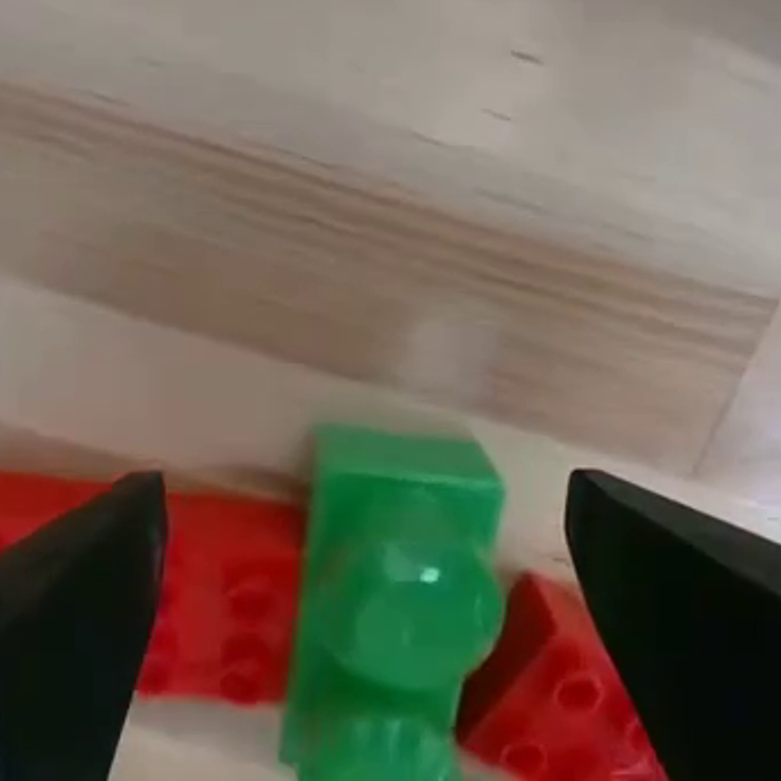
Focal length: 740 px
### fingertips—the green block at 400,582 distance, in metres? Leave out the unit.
0.016

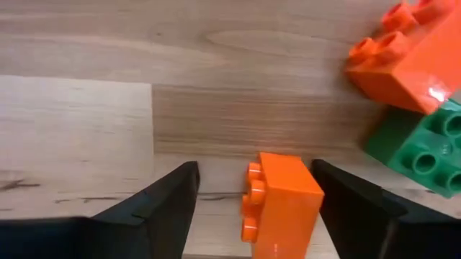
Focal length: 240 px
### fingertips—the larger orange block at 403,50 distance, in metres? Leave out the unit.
0.071

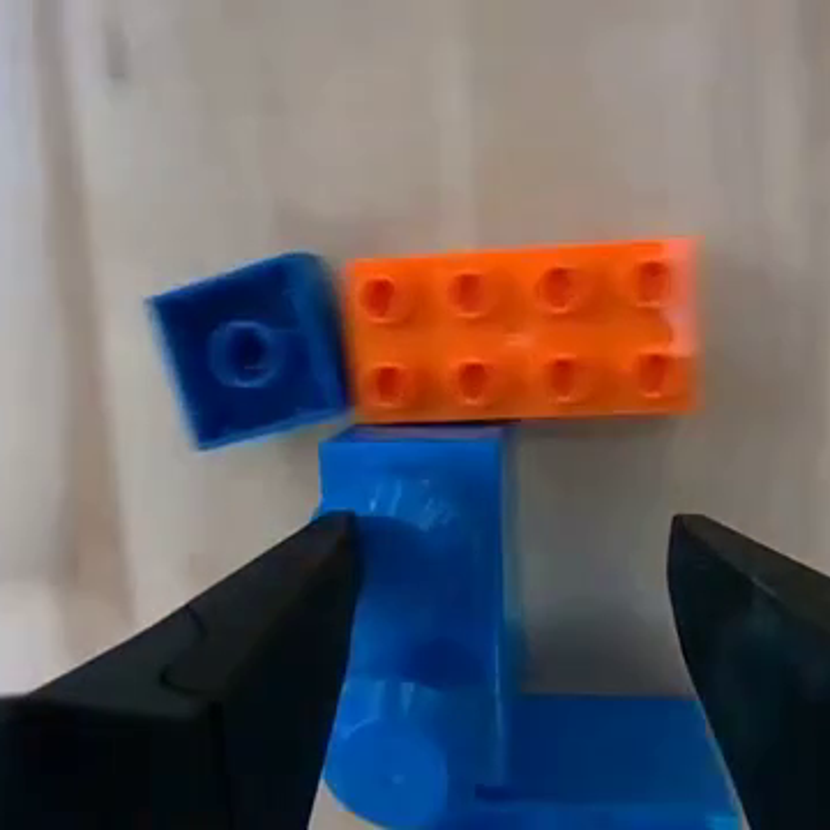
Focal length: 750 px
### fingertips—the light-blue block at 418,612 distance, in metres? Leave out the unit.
0.018

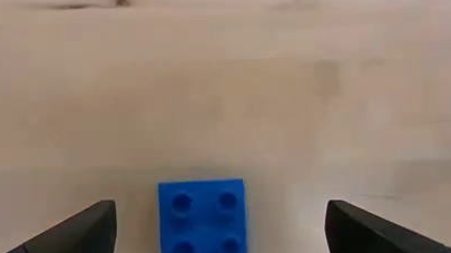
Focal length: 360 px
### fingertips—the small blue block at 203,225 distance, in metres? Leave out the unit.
0.018

